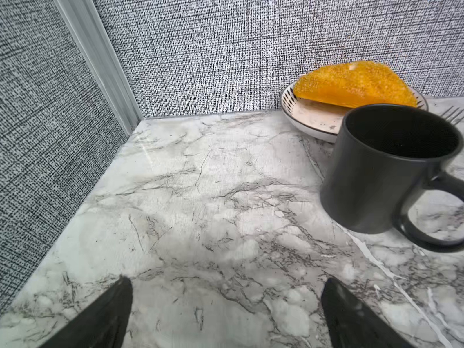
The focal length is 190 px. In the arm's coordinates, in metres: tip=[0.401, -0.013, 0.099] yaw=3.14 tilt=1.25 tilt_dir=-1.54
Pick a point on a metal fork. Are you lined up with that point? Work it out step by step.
Metal fork: at (453, 115)
Where the gripper would land, going straight down: (236, 328)
Error right in the picture ≈ 0.353 m
Error up in the picture ≈ 0.246 m
Picture right, in the arm's axes = (cos(yaw), sin(yaw)) = (cos(3.14), sin(3.14)) = (-1.000, 0.002)
Picture up, in the arm's axes = (-sin(yaw), cos(yaw)) = (-0.002, -1.000)
Move = error right × picture right + error up × picture up = 0.353 × (-1.000, 0.002) + 0.246 × (-0.002, -1.000) = (-0.353, -0.245) m
Goal = tip + move = (0.401, -0.013) + (-0.353, -0.245) = (0.048, -0.258) m
Distance to move = √((-0.353)² + (-0.245)²) = 0.430 m
Lined up (within 0.02 m)? 0.430 ≥ 0.02, so no
